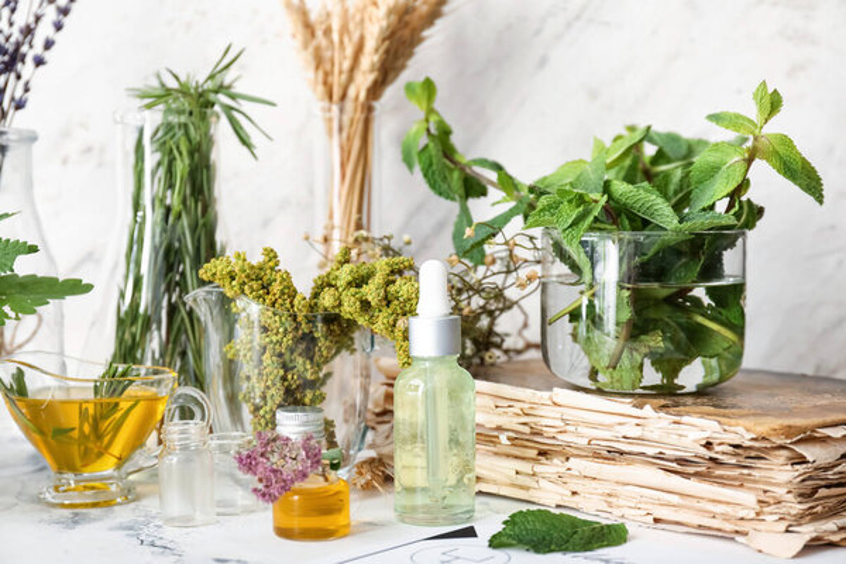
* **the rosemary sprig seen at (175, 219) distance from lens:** 30in
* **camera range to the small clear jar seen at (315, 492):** 25in
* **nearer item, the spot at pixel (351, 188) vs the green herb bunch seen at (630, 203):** The green herb bunch seen at (630, 203)
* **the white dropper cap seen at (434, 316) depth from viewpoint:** 25in
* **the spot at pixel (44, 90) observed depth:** 36in
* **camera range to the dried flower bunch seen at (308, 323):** 27in
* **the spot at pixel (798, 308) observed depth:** 32in
